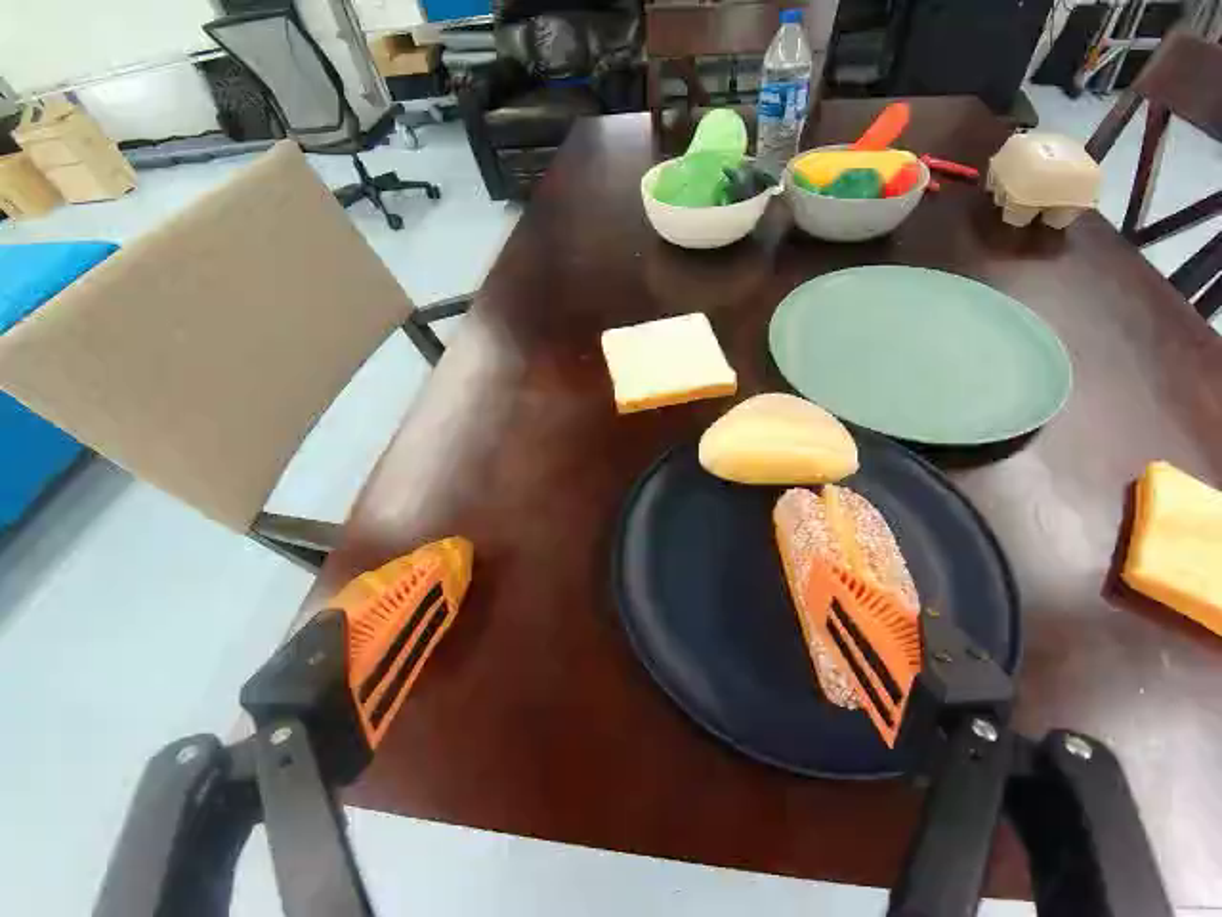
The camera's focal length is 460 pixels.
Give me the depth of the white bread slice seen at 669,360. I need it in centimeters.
Its depth is about 44.1 cm.

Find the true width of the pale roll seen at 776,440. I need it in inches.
It's about 2.6 in across.

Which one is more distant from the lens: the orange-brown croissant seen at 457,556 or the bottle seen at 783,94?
The bottle is the farther one.

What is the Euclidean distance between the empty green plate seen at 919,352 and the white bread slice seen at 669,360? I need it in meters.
Roughly 0.233 m.

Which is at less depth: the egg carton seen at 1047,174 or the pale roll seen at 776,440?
I'd say the pale roll.

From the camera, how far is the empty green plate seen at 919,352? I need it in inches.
16.7 in or so.

